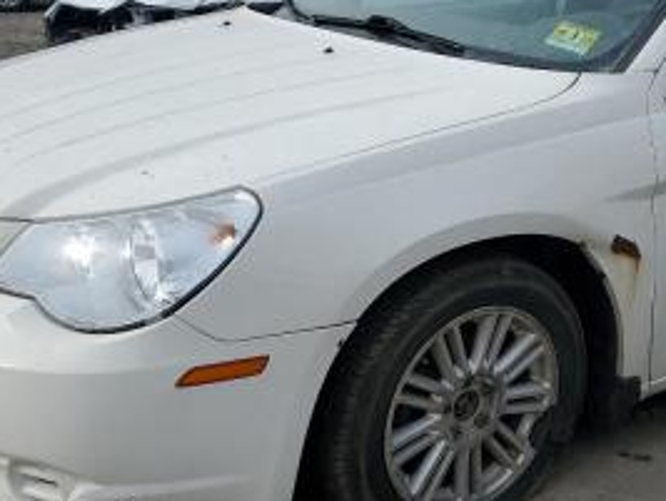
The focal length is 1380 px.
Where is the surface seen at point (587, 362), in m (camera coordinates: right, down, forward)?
(0.70, 0.31, 3.75)

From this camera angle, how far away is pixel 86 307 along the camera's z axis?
302 cm

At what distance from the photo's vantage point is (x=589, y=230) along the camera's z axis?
347cm

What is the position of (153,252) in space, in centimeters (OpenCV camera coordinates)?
(-38, 0, 303)

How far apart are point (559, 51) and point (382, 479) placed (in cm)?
125

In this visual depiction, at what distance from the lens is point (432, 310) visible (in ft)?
10.7

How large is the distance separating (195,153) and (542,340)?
101 centimetres

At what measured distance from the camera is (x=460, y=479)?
3526 millimetres

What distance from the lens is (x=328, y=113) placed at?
3.39m

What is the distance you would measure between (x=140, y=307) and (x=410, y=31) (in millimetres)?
1424

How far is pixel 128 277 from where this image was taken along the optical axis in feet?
9.90

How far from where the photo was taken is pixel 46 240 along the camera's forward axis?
310cm

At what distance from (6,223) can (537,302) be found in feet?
4.20

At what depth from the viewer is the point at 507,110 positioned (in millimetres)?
3410

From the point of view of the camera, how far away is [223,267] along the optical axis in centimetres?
300

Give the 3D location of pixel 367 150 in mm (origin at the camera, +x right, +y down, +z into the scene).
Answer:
(82, -230, 3208)

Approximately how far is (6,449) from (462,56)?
158 centimetres
